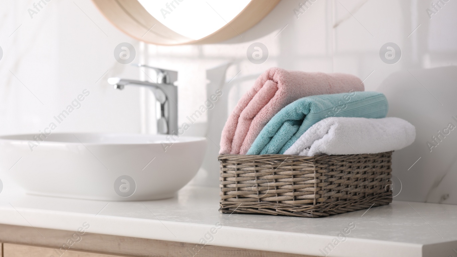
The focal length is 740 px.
- what depth is the white vessel sink at
Use feet. Answer in a sentence.
- The camera sees the white vessel sink at a depth of 4.9 feet.
- Depth of the white towel at (354, 136) from the viewer (feet)? Answer in a sentence.
- The white towel at (354, 136) appears at a camera distance of 4.4 feet.
- What depth would a depth sensor at the camera report for the stack of folded towel at (312, 118) (feet)? Answer in a sentence.
- The range from the camera to the stack of folded towel at (312, 118) is 4.3 feet.
- Depth check: which is nearer the camera, the mint green towel at (313, 115) or the spot at (92, 196)? Answer in a sentence.
- From the camera's viewpoint, the closer of the mint green towel at (313, 115) and the spot at (92, 196) is the mint green towel at (313, 115).
- In this picture, how far from the camera is the pink towel at (275, 100) (feet)? Answer in a sentence.
- Relative to the camera, the pink towel at (275, 100) sits at a depth of 4.5 feet.
- The wicker basket — depth (feet)? Answer in a sentence.
- From the look of it, the wicker basket is 4.3 feet from the camera.
- Please report the distance between the lens and the spot at (245, 234). Use feet. Answer in a sentence.
- Measured from the camera, the spot at (245, 234) is 4.1 feet away.
- Could you tell me how far apart the wicker basket at (303, 183) and the white towel at (354, 136) really are (feet)? Answer in a sentence.
- The direct distance between the wicker basket at (303, 183) and the white towel at (354, 136) works out to 0.4 feet.
